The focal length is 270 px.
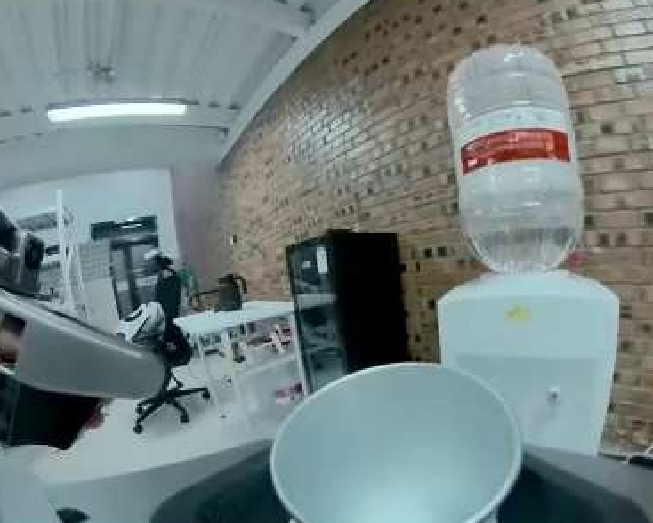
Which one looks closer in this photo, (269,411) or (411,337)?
(411,337)

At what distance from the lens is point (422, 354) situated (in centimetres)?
113.7

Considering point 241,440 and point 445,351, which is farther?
point 241,440

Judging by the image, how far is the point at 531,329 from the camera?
309 mm

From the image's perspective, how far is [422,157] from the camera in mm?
1071

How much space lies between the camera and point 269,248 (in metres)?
2.357

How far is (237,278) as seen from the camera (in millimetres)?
1619

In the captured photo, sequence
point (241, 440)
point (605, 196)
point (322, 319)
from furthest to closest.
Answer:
point (241, 440), point (322, 319), point (605, 196)

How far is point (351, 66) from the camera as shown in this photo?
136.5cm

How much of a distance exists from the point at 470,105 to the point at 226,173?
318.5 centimetres

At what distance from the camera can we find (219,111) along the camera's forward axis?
9.447 ft

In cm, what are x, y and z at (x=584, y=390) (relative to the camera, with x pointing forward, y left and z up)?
(25.0, -37.9, -18.1)

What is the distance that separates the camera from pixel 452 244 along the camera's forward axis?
0.985 meters

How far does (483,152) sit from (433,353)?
94.7 centimetres

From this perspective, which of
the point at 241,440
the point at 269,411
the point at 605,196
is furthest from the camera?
the point at 269,411

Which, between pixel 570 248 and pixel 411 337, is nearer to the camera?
pixel 570 248

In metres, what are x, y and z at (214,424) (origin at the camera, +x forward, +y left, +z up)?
(1.554, 0.783, -1.015)

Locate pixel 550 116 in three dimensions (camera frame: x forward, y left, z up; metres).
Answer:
(0.323, -0.338, 0.256)

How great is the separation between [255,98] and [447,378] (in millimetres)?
2888

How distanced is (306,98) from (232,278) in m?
1.227

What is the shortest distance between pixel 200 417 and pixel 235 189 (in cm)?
220.9

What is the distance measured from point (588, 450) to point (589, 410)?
89 millimetres

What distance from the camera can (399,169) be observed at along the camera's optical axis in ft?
3.852
